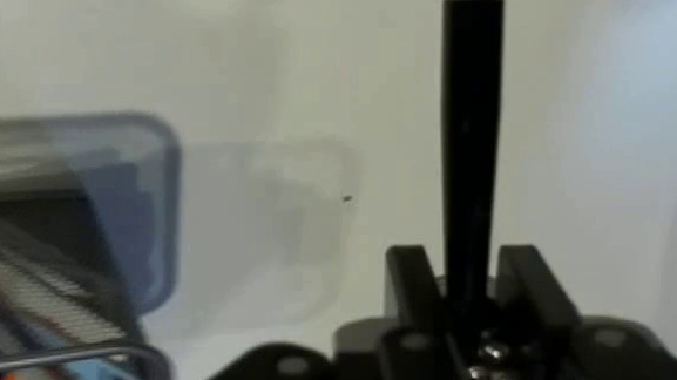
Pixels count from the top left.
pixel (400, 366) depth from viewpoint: 0.12 meters.
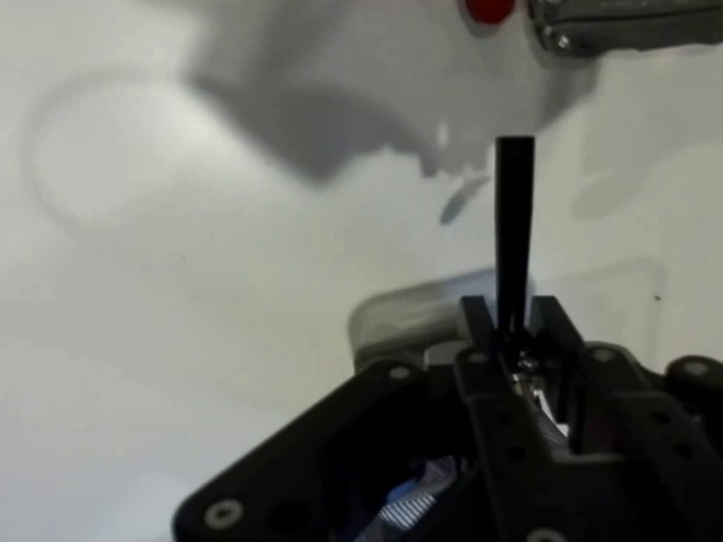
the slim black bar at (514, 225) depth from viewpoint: 0.15 meters.
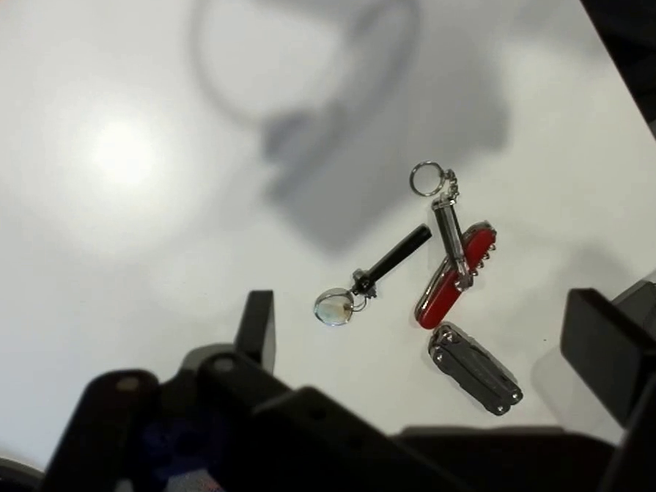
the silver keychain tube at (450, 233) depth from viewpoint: 0.41 meters.
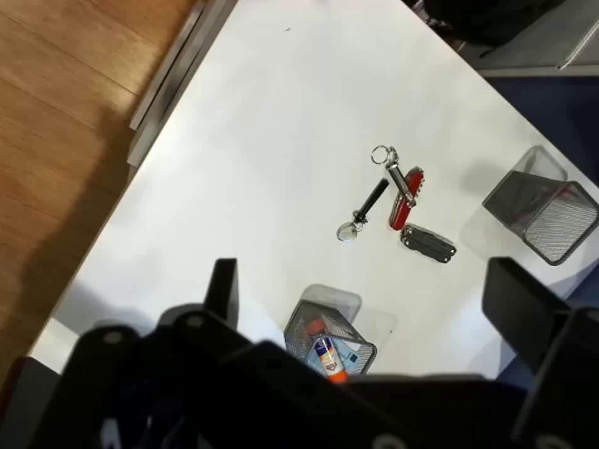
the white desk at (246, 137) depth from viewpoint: 0.58 meters.
